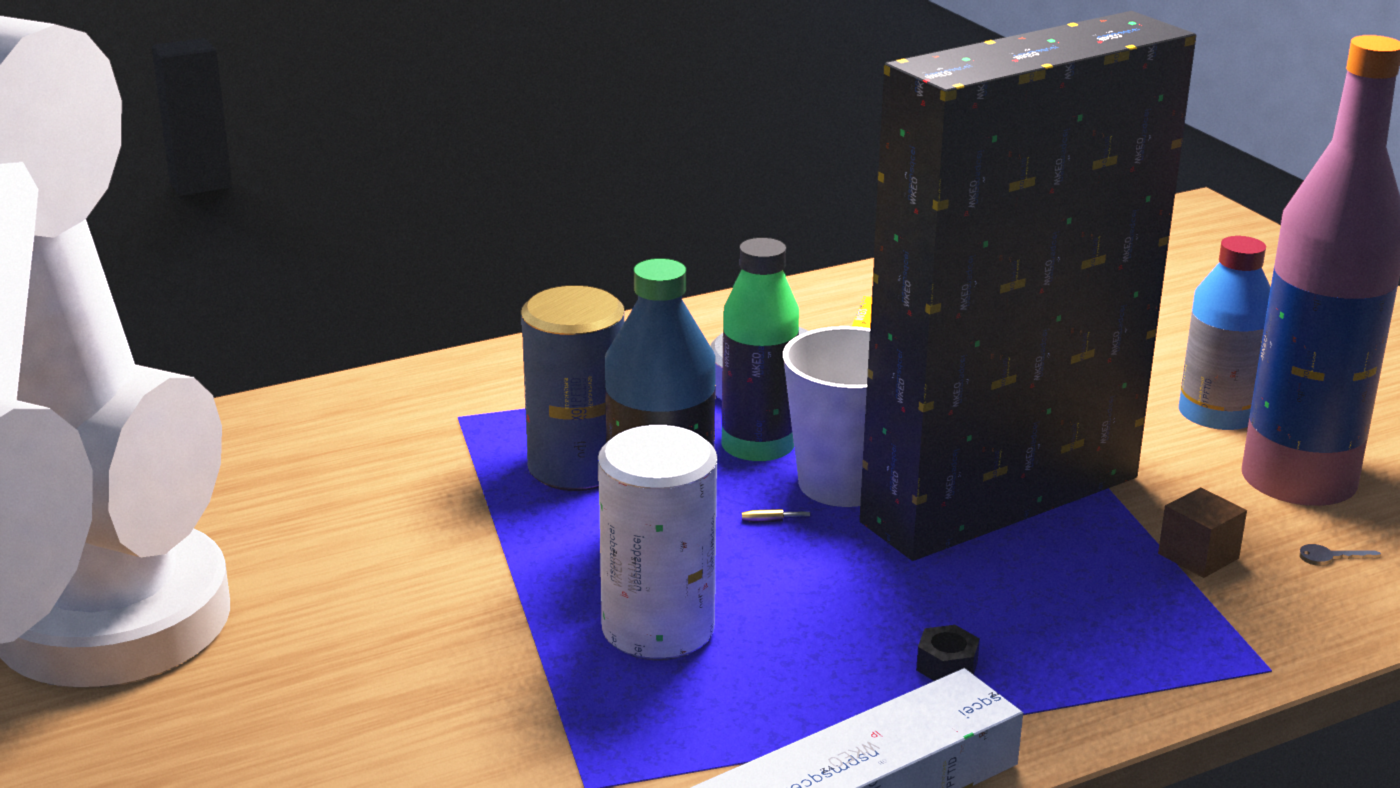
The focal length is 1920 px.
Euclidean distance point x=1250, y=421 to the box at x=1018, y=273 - 24 centimeters
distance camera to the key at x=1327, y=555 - 120 centimeters
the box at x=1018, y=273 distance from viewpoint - 114 centimeters
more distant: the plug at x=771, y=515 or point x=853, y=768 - The plug at x=771, y=515
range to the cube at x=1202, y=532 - 117 centimeters
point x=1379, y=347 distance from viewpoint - 121 centimeters
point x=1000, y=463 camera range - 120 centimeters
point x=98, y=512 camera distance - 102 centimeters
